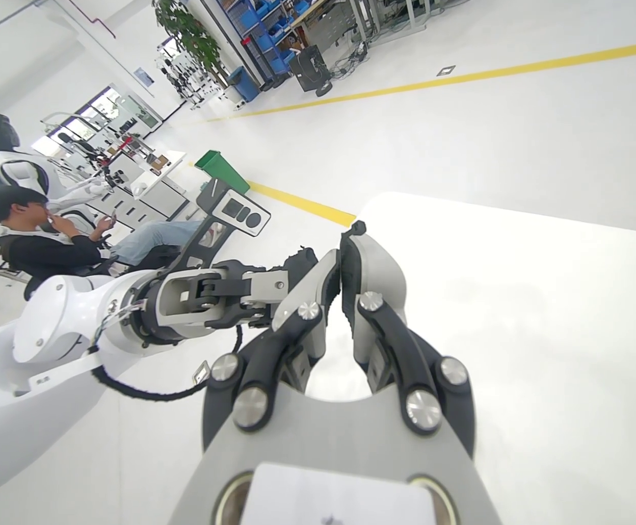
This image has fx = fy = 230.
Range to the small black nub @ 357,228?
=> Roughly 11.3 centimetres.
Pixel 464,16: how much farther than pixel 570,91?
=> Roughly 98.4 centimetres.
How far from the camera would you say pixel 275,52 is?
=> Roughly 379.4 centimetres.
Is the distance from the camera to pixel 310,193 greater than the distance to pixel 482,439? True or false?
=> True.
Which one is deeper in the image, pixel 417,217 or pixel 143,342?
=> Pixel 417,217.
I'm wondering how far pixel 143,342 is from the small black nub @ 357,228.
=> Roughly 20.2 centimetres.
